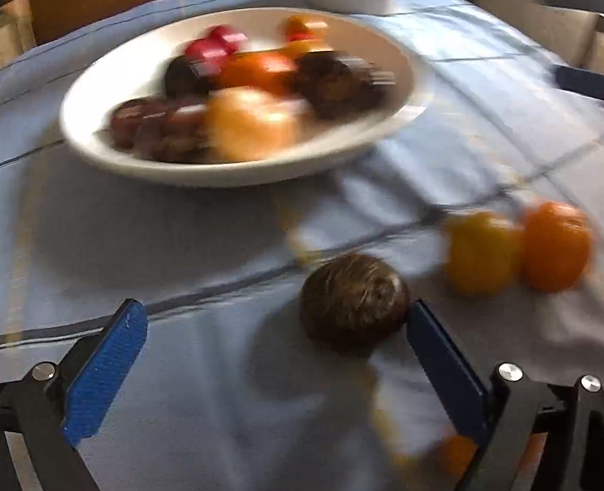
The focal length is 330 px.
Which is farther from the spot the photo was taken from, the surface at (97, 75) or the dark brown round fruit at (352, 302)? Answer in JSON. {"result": "surface at (97, 75)"}
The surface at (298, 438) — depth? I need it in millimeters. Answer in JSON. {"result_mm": 107}
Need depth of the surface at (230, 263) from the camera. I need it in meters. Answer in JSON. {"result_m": 0.149}
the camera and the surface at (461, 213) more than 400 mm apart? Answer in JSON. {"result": false}
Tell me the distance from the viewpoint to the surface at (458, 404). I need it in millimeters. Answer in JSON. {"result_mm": 75}
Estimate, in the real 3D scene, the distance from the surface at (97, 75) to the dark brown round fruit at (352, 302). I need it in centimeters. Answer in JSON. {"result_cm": 25.2}
